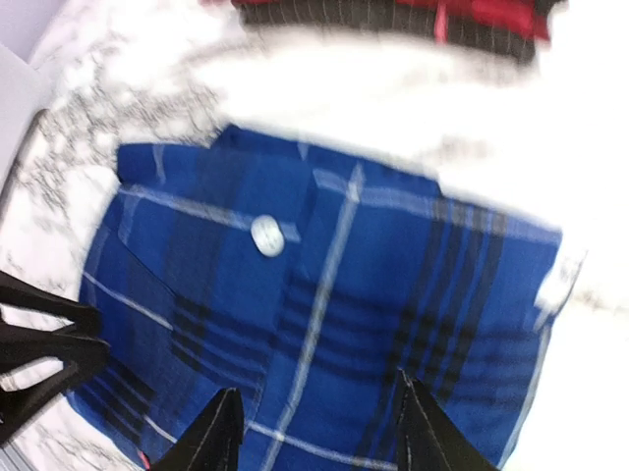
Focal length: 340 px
### what is distance of the surface at (257, 270) to the camera
[inches] Tell me briefly.
Roughly 6.0 inches from the viewpoint.

### Need to know the nearer one: the surface at (483, 424) or the surface at (114, 334). Tell me briefly.
The surface at (483, 424) sits closer.

### Identify the one closer to the camera: the surface at (39, 70) or the surface at (466, 132). Tell me briefly.
It looks like the surface at (466, 132) is nearer.

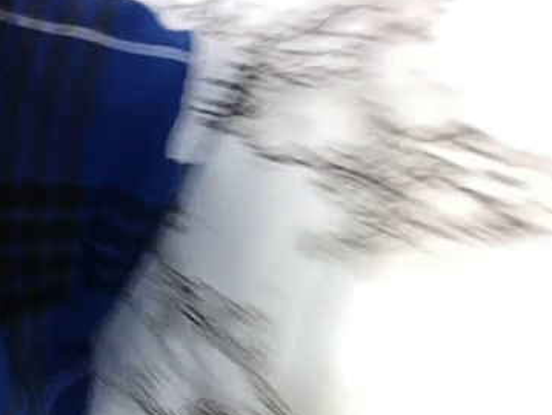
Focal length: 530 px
### what is distance of the surface at (291, 145) to the camera
[inches] Tell me briefly.
Roughly 4.9 inches from the viewpoint.

### Need to know the nearer one: the surface at (531, 249) or the surface at (206, 285). Tell me briefly.
The surface at (531, 249) sits closer.

### Identify the one closer to the camera: the surface at (528, 340) or the surface at (216, 106). Tell me briefly.
It looks like the surface at (528, 340) is nearer.

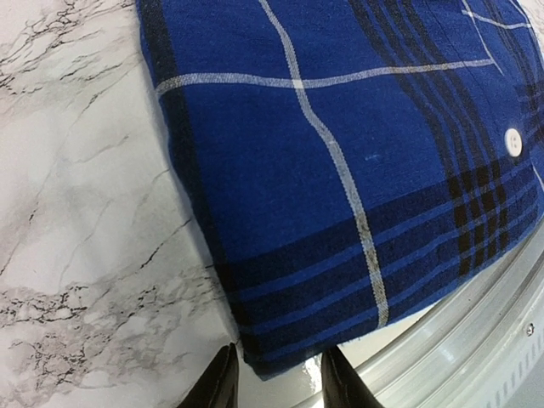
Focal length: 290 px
### what is distance of the surface at (236, 161) to the camera
[inches] Tell me briefly.
Roughly 3.1 inches from the viewpoint.

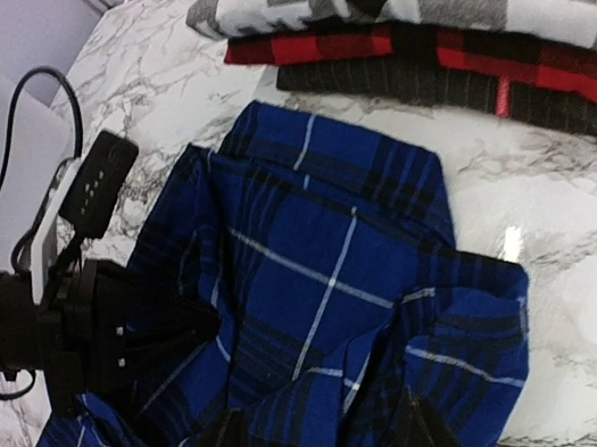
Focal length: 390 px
### what is distance of the surface at (480, 201) to the camera
[inches] Tell me briefly.
Roughly 7.7 inches from the viewpoint.

